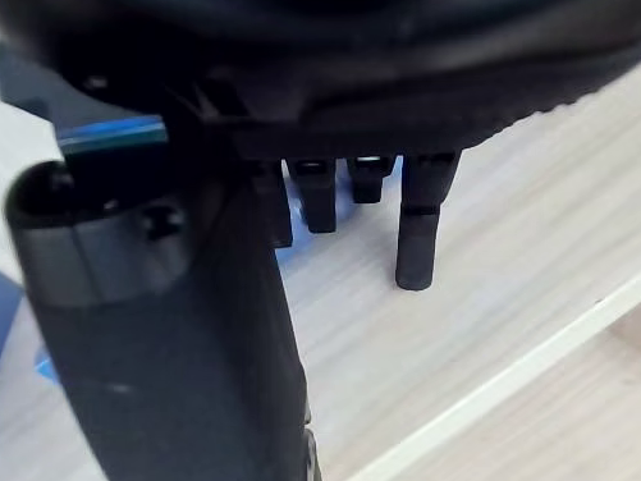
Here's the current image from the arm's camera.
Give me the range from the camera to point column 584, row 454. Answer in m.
0.411 metres
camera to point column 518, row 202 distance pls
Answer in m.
0.162 metres
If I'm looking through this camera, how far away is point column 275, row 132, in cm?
6.2 centimetres
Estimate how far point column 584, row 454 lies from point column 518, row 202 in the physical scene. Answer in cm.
41.7 centimetres
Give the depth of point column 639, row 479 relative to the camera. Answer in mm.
383 millimetres
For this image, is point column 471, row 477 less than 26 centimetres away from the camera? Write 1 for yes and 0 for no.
0
